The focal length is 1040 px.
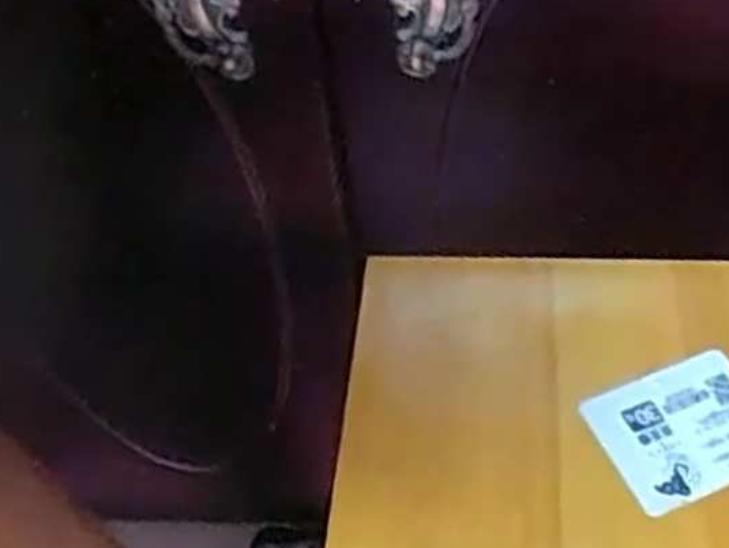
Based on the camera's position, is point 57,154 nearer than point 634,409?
No

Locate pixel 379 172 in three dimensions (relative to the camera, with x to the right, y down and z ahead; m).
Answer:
(0.008, -0.056, 0.573)

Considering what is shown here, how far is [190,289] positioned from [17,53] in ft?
0.532

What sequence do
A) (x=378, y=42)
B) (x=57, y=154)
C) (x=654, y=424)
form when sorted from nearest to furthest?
(x=654, y=424) → (x=378, y=42) → (x=57, y=154)

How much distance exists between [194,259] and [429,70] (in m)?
0.180

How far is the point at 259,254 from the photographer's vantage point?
605mm

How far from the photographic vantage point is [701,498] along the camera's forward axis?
0.340m

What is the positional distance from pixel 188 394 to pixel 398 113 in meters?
0.217

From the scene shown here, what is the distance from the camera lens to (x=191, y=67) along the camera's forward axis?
1.769 feet

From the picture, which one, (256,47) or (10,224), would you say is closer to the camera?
(256,47)

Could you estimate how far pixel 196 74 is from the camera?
542 millimetres

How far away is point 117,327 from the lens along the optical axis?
62.1cm

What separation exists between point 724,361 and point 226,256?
315 mm

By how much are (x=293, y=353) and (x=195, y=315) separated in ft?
0.202

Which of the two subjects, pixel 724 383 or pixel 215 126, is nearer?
pixel 724 383

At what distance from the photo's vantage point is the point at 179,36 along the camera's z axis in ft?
1.724

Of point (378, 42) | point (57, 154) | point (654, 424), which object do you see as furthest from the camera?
point (57, 154)

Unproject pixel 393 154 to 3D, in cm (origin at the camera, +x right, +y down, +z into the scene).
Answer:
(1.6, -6.5, 56.4)

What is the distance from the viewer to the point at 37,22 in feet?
1.722

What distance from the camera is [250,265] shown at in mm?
609

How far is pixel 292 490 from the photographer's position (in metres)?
0.642

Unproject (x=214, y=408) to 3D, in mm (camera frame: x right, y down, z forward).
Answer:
(-89, 80, 635)

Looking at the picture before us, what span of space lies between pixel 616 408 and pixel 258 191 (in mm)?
279
